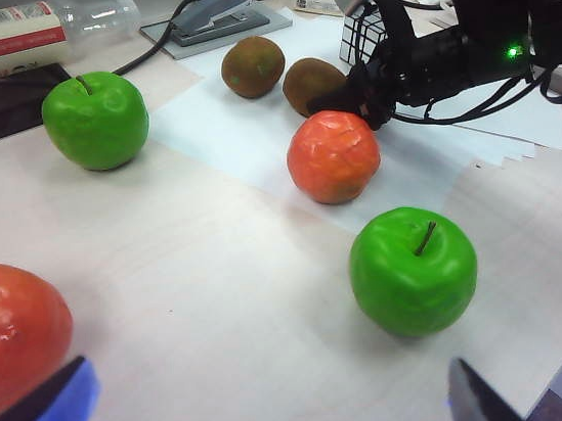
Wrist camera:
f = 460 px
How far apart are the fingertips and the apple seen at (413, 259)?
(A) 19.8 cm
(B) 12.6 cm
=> (A)
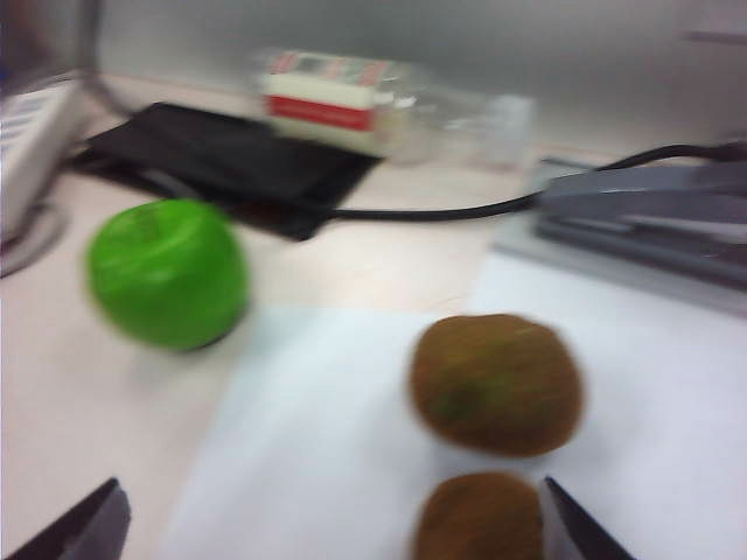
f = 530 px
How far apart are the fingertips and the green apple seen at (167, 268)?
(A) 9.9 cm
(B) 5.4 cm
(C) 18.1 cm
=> (C)
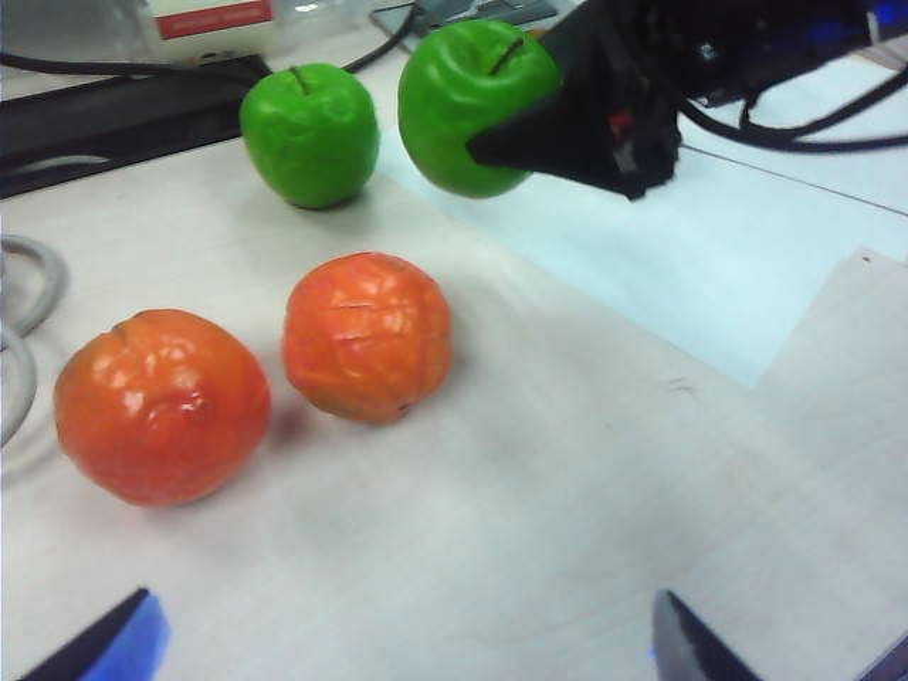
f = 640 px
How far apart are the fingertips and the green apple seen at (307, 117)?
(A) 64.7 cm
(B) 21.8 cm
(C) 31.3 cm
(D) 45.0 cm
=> (C)
